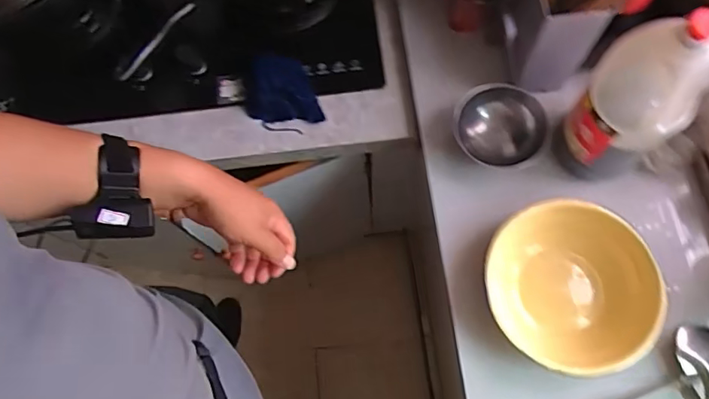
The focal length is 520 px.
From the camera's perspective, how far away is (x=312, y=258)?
4.831 ft

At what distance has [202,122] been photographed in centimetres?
88.0

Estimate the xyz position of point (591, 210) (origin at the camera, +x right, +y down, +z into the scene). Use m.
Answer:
(0.317, 0.015, 0.688)

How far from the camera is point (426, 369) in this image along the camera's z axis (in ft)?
4.687

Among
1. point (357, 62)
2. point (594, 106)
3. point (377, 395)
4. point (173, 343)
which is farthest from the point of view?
point (377, 395)

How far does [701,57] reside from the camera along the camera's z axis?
20.74 inches

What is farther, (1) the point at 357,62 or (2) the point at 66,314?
(1) the point at 357,62

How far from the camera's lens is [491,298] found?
69.1cm

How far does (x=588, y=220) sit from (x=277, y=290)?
39.43 inches

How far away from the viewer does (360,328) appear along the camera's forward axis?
4.875 ft

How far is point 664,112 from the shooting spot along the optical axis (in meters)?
0.604

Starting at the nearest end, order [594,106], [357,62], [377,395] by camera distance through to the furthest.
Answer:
[594,106] → [357,62] → [377,395]

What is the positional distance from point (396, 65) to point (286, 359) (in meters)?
0.953

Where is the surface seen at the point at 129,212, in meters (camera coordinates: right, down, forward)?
(-0.212, 0.012, 0.485)

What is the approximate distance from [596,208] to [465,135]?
0.662 ft

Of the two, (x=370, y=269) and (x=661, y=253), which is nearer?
(x=661, y=253)

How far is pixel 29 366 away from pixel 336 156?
680 millimetres

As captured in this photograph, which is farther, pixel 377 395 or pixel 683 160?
pixel 377 395

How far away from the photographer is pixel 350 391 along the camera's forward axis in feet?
4.806

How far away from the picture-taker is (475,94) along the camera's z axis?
766 millimetres

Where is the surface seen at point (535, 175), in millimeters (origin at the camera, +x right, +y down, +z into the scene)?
(259, -34, 739)

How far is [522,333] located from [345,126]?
0.421 m

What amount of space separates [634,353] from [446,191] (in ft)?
1.057
